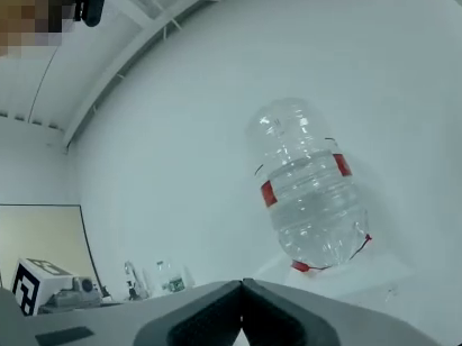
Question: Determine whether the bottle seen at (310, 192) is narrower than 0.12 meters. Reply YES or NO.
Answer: NO.

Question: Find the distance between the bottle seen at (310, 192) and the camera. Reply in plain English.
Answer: The bottle seen at (310, 192) sits 0.346 meters from the camera.

